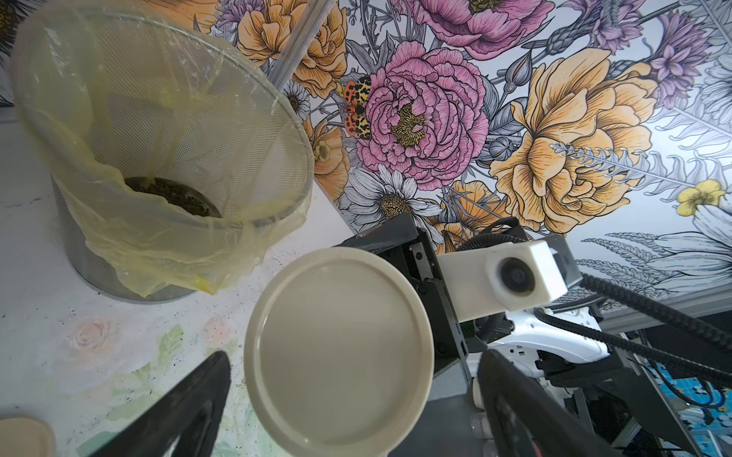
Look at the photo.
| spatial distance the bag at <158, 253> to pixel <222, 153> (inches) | 10.8 |
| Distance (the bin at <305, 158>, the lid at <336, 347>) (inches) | 11.5 |
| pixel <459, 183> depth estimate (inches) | 26.9 |
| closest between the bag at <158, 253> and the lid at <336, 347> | lid |
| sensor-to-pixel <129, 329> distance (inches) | 14.1 |
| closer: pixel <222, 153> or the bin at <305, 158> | bin at <305, 158> |
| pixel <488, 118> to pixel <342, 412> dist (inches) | 26.0 |
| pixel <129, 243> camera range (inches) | 7.6 |
